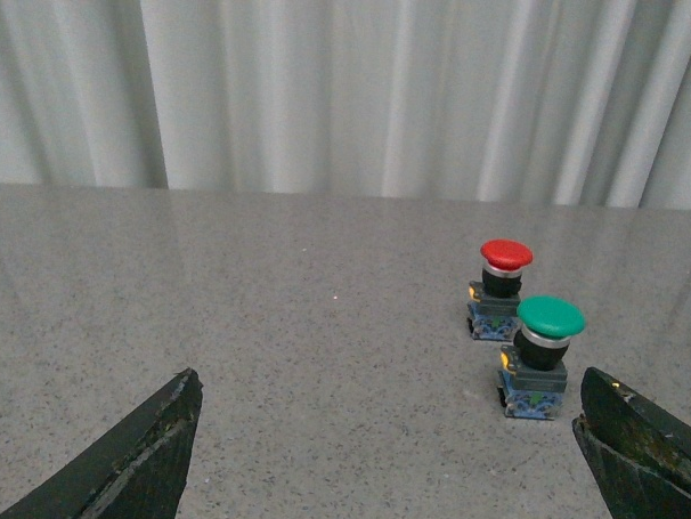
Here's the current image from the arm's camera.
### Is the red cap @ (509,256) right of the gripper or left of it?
In this image, the red cap @ (509,256) sits on the gripper's right.

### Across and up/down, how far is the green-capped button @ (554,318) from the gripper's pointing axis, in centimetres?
The alignment correction needed for the green-capped button @ (554,318) in gripper coordinates is 11.4 cm right and 8.1 cm down.

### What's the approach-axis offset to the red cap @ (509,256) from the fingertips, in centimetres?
The red cap @ (509,256) lies ahead of the gripper tips, along the gripper axis, by 22.5 cm.

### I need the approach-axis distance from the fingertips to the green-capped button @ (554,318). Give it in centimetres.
The forward offset of the green-capped button @ (554,318) from the gripper's fingertips along the gripper's pointing direction is 13.9 cm.

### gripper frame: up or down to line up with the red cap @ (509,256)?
For pointing at the red cap @ (509,256), the required vertical shift in gripper coordinates is down.

